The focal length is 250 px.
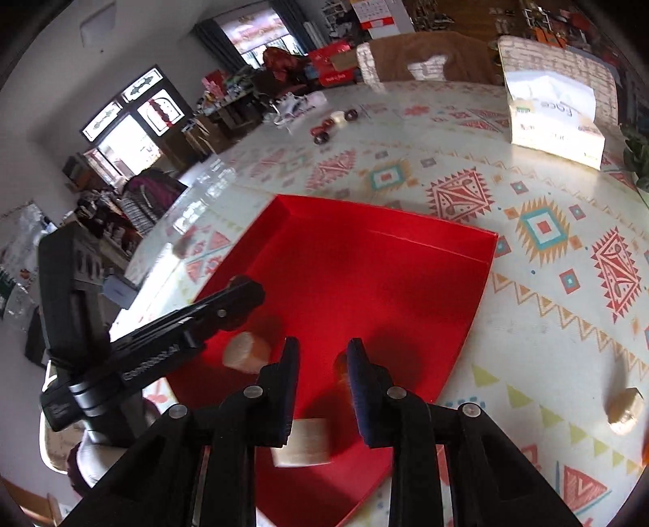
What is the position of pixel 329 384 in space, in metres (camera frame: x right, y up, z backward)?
(0.007, -0.074, -0.165)

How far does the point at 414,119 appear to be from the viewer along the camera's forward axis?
32.6 centimetres

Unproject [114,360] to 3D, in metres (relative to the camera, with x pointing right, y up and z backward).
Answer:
(-0.092, -0.036, -0.079)

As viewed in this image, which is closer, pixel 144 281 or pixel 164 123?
pixel 144 281

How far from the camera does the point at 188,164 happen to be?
401.4cm

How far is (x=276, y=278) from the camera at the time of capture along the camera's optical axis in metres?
0.245

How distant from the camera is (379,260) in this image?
20.5 centimetres

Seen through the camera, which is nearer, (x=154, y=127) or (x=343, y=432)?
(x=343, y=432)

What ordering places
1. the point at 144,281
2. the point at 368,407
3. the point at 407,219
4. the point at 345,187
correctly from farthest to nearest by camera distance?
1. the point at 144,281
2. the point at 345,187
3. the point at 407,219
4. the point at 368,407

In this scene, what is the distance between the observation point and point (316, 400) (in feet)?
0.534

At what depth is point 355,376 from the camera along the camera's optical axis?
91mm

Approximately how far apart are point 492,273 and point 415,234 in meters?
0.070

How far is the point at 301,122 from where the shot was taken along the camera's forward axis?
0.520m

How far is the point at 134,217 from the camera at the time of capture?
867 mm

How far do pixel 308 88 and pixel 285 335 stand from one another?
3.515 meters

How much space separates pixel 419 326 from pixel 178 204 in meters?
0.664

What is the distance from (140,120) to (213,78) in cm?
172.4
